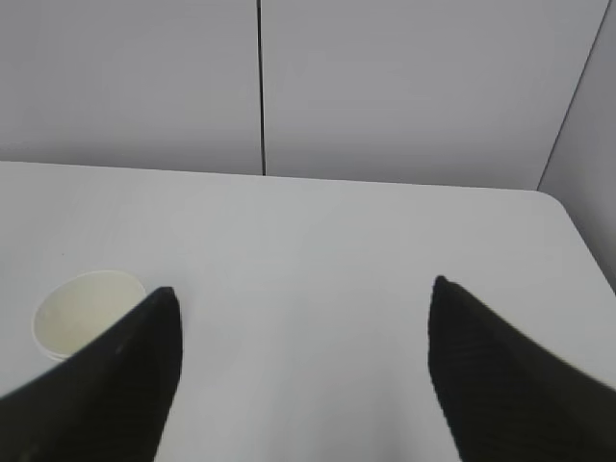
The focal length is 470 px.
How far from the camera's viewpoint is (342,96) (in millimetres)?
587

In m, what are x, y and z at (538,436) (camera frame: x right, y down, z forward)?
(0.035, 0.035, 0.074)

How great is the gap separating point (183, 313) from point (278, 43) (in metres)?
0.318

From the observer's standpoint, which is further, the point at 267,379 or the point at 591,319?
the point at 591,319

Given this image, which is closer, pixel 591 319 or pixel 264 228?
pixel 591 319

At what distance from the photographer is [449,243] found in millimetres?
511

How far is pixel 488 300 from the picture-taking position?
0.450 metres

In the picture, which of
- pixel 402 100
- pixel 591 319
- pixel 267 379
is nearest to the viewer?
pixel 267 379

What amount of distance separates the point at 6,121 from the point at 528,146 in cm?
67.2

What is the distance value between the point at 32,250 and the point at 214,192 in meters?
0.199

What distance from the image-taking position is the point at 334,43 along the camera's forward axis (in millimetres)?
547

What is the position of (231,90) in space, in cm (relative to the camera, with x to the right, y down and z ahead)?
(-9.4, -14.7, 56.8)

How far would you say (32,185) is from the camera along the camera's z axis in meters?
0.574

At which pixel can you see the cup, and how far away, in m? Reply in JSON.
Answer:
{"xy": [82, 310], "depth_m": 0.353}

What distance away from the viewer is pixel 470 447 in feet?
0.315

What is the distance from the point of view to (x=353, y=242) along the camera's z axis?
0.510 metres

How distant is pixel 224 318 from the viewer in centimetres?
42.9

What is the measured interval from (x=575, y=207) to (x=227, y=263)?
0.436 m
